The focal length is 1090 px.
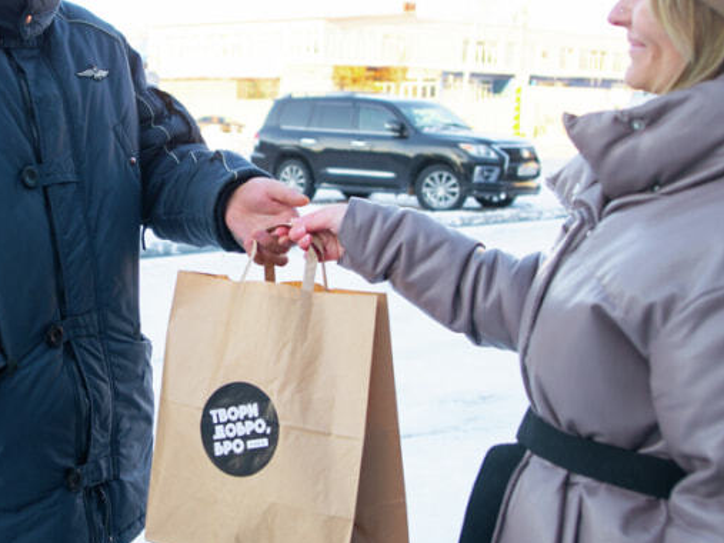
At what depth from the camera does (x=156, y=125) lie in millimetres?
2308

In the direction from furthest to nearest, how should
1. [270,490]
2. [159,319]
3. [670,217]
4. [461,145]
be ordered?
[461,145], [159,319], [270,490], [670,217]

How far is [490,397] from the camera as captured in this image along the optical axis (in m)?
5.62

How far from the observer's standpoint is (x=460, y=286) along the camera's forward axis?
5.97 ft

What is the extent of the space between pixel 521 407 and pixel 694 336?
4296mm

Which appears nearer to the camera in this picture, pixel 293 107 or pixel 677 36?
pixel 677 36

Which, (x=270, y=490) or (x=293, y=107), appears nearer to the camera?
(x=270, y=490)

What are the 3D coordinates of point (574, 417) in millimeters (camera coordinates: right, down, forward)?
(255, 180, 1404)

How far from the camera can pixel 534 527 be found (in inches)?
56.9

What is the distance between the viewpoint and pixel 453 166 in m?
14.4

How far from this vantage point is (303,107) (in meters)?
15.6

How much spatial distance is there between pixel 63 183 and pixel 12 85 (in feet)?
0.65

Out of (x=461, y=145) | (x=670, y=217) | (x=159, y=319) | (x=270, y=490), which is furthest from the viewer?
(x=461, y=145)

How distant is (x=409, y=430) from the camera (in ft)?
16.4

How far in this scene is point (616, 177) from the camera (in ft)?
4.56

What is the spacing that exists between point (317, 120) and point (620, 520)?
14305 millimetres

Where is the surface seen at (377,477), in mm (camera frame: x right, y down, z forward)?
(21, 341, 1827)

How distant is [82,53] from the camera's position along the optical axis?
2.05 m

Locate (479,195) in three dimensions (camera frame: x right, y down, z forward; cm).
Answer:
(147, -99, 1454)

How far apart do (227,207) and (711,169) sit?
109cm

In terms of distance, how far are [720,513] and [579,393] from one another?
24 centimetres

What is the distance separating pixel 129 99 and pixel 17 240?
1.54ft

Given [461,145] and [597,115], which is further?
[461,145]
